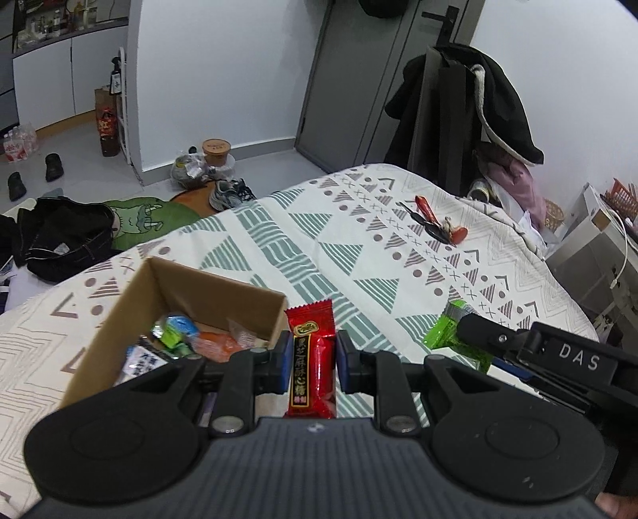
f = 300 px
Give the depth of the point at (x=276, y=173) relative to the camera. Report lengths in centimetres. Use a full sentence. The point at (x=276, y=173) lies at roughly 143.0 centimetres from the camera.
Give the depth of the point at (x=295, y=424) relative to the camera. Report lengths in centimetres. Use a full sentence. The point at (x=295, y=424) lies at roughly 6.0 centimetres from the camera.
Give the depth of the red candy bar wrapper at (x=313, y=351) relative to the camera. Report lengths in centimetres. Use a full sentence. The red candy bar wrapper at (x=313, y=351) lies at roughly 13.2 centimetres from the camera.
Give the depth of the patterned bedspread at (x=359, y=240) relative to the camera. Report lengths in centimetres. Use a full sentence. The patterned bedspread at (x=359, y=240) lies at roughly 47.6 centimetres from the camera.
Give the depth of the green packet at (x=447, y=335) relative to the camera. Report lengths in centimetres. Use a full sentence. The green packet at (x=447, y=335) lies at roughly 16.7 centimetres from the camera.
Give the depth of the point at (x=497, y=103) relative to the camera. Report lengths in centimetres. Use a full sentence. The point at (x=497, y=103) lies at roughly 57.3 centimetres from the camera.
